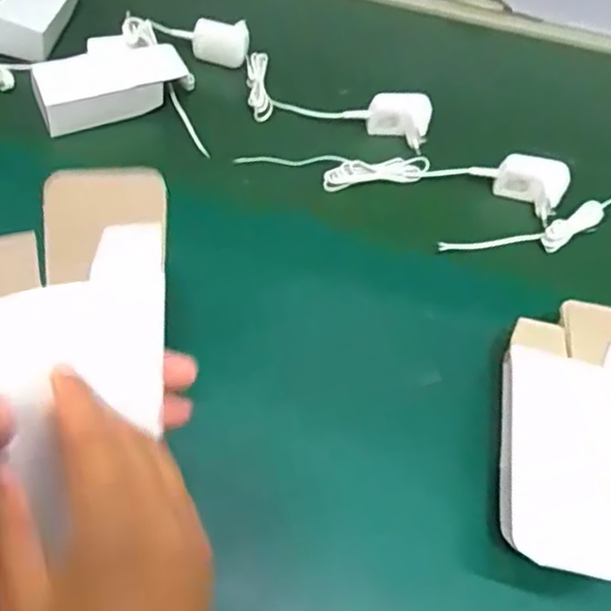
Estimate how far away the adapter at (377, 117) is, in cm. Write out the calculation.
Edge pixels: (246, 83), (429, 129)
Actual size: about 19.3 cm
Size in pixels = sqrt((429 - 246)^2 + (129 - 83)^2) = 189 px
Focal length: about 680 px
Distance = focal length * actual size / size in pixels = 680 * 19.3 / 189 = 69.4 cm
